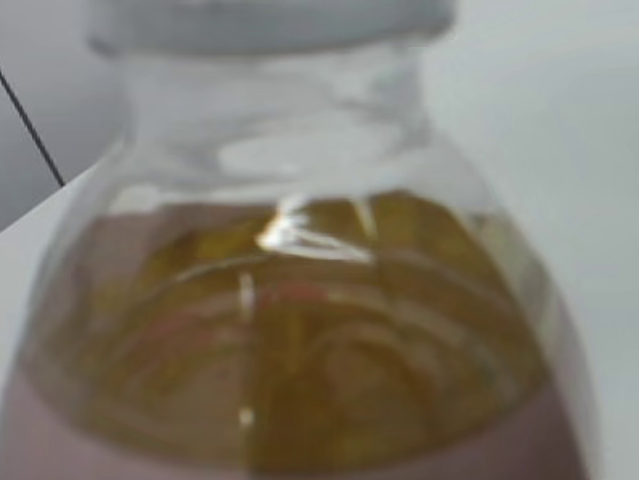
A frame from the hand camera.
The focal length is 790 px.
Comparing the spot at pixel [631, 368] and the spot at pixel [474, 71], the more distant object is the spot at pixel [474, 71].
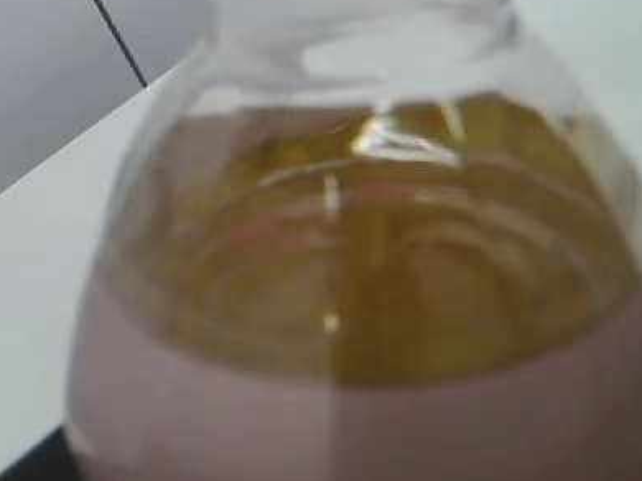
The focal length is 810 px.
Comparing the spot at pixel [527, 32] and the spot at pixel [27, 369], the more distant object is the spot at pixel [527, 32].
